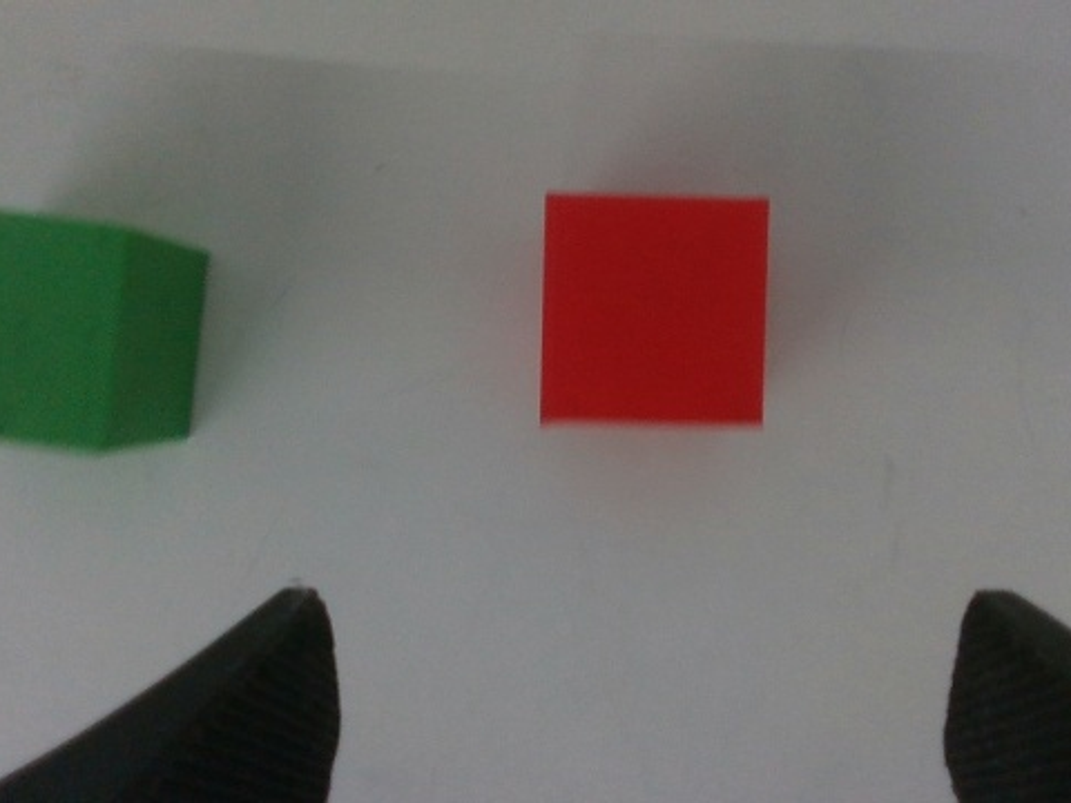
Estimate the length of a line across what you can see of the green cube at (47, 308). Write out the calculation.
True size ~ 5.0 cm
Endpoints: (30, 442), (59, 216)
Size in pixels = sqrt((59 - 30)**2 + (442 - 216)**2) = 228 px
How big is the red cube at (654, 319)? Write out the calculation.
True size ~ 4.9 cm
Endpoints: (652, 422), (657, 197)
Size in pixels = sqrt((657 - 652)**2 + (422 - 197)**2) = 225 px
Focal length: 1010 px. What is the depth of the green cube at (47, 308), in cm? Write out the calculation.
Depth = focal length * true size / size in pixels = 1010 * 5.0 / 228 = 22.1 cm
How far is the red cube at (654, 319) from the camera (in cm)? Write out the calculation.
Depth = focal length * true size / size in pixels = 1010 * 4.9 / 225 = 22.0 cm
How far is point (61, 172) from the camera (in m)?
0.272
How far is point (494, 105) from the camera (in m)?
0.272
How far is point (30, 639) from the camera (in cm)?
27.1
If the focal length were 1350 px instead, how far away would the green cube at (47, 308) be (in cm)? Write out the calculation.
Depth = focal length * true size / size in pixels = 1350 * 5.0 / 228 = 29.6 cm
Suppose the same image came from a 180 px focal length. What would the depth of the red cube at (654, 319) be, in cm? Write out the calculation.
Depth = focal length * true size / size in pixels = 180 * 4.9 / 225 = 3.9 cm
